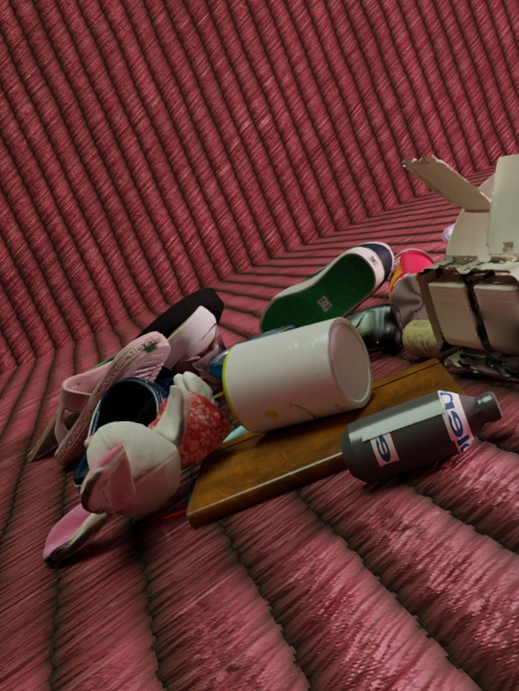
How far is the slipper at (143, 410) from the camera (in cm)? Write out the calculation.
Opposite edges: (73, 469), (228, 419)
Actual size parallel to the image plane ≈ 16.6 cm
Size in the image = √((228 - 73)² + (469 - 419)²) = 163 px
Focal length ≈ 880 px
Distance from the camera = focal length × actual size / size in the image = 880 × 16.6 / 163 = 89.6 cm
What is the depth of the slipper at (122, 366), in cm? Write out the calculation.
Opposite edges: (166, 338), (53, 455)
Actual size parallel to the image plane ≈ 18.6 cm
Size in the image = √((166 - 53)² + (455 - 338)²) = 163 px
Distance from the camera = focal length × actual size / size in the image = 880 × 18.6 / 163 = 100.4 cm
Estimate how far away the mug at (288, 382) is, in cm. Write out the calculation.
Opposite edges: (224, 393), (369, 358)
Actual size parallel to the image plane ≈ 13.0 cm
Size in the image = √((369 - 224)² + (393 - 358)²) = 149 px
Distance from the camera = focal length × actual size / size in the image = 880 × 13.0 / 149 = 76.8 cm
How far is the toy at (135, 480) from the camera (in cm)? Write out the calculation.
Opposite edges: (44, 549), (229, 423)
Actual size parallel to the image plane ≈ 18.6 cm
Size in the image = √((229 - 44)² + (549 - 423)²) = 224 px
Distance from the camera = focal length × actual size / size in the image = 880 × 18.6 / 224 = 73.1 cm
